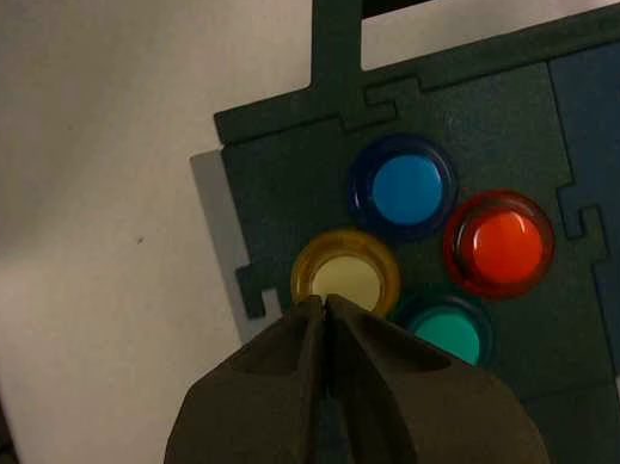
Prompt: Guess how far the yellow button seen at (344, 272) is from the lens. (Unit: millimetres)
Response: 149 millimetres

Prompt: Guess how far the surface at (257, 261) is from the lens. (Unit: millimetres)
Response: 156 millimetres

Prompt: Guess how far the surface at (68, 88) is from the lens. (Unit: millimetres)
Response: 237 millimetres

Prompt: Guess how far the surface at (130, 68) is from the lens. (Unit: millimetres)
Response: 235 millimetres

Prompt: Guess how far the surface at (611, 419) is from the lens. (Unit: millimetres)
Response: 160 millimetres

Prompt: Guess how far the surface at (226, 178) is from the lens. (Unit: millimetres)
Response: 154 millimetres

